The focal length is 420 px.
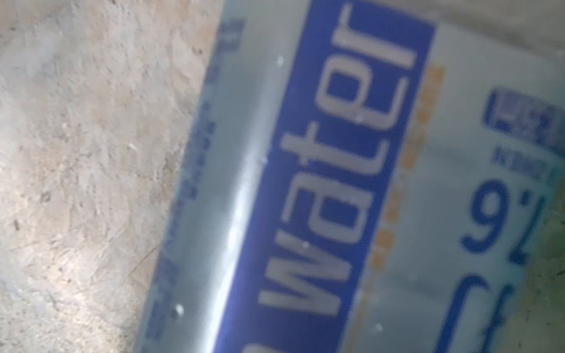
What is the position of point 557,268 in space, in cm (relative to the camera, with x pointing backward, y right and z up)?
(-12.0, 7.3, -2.4)

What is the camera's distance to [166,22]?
10.6cm

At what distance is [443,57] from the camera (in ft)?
0.179

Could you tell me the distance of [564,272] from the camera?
12.0cm

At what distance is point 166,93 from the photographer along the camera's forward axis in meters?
0.107

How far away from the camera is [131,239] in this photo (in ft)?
0.353

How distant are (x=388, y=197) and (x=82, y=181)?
8.3 cm

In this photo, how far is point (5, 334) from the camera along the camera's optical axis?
0.345 ft

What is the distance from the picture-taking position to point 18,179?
0.104m

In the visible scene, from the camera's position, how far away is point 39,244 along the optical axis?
105 mm

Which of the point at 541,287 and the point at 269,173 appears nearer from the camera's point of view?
the point at 269,173

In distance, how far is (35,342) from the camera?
10.6 centimetres

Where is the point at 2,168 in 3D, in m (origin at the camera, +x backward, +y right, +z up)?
(-0.103, -0.073, 0.002)

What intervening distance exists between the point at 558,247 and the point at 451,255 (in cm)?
8.3

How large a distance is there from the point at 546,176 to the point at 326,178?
0.094ft

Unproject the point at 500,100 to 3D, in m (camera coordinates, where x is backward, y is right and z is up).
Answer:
(-0.056, 0.027, 0.009)

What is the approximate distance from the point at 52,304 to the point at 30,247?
0.016 m

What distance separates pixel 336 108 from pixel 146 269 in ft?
0.251

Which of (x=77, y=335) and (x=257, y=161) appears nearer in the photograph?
(x=257, y=161)

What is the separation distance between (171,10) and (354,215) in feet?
0.253

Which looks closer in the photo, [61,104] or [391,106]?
[391,106]
